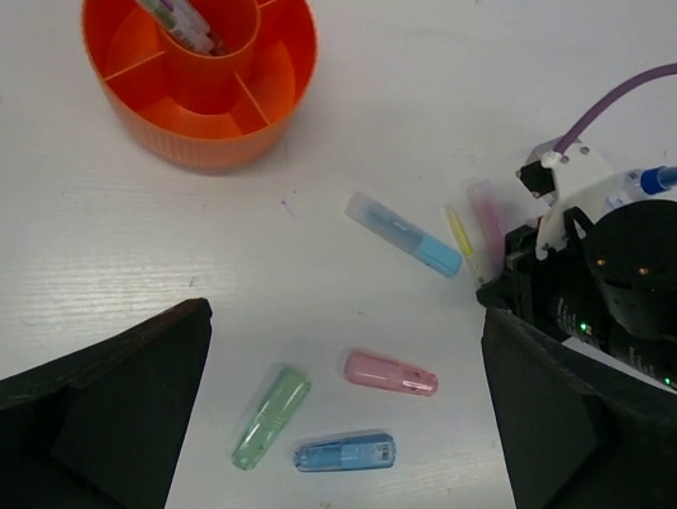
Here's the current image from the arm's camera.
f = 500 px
Prompt: How far does the camera sit from pixel 659,374, in meters?
Response: roughly 0.280 m

Prompt: How far does the camera sit from the blue-capped bottle @ 655,180, in meters?
Response: roughly 0.411 m

Prompt: How far does the camera sit from pixel 134,299, in meters?
Response: roughly 0.391 m

Prompt: How far does the camera sit from the orange organizer @ 196,60, in meters?
Response: roughly 0.308 m

Prompt: How far does the camera sit from pixel 105,458, in meters?
Response: roughly 0.093 m

Prompt: How far does the camera sit from pixel 369,494, in meters?
Response: roughly 0.421 m

